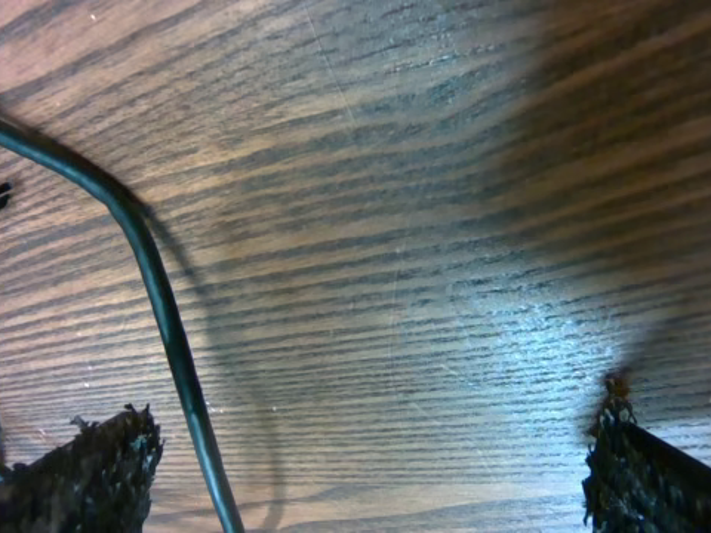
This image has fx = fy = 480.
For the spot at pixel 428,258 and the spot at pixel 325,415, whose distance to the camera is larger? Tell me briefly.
The spot at pixel 325,415 is further.

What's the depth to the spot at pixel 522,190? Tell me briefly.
Somewhere near 7.6 centimeters.

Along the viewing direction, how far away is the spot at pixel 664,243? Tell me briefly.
Its depth is about 7.3 centimeters.

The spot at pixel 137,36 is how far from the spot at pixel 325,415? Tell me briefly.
My estimate is 9.0 centimeters.

